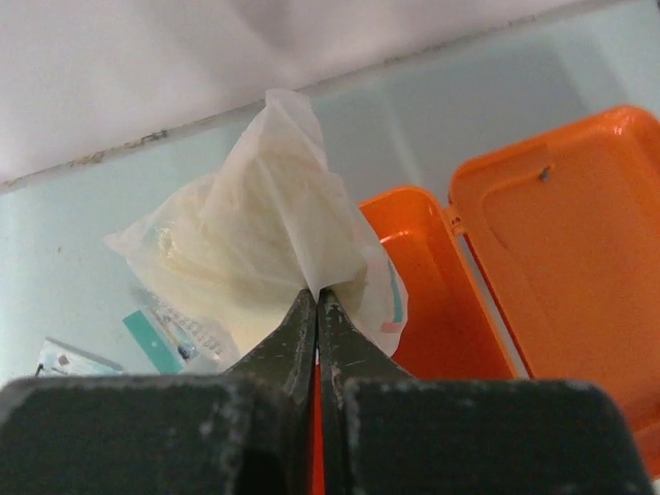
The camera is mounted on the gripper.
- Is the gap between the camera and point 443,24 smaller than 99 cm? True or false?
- True.
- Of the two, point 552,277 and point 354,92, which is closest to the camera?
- Point 552,277.
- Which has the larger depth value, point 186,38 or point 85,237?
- Point 85,237.
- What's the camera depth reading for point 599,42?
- 41.4 cm.
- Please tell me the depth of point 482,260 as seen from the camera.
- 28.3 cm.
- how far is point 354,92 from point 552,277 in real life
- 26.4 cm.
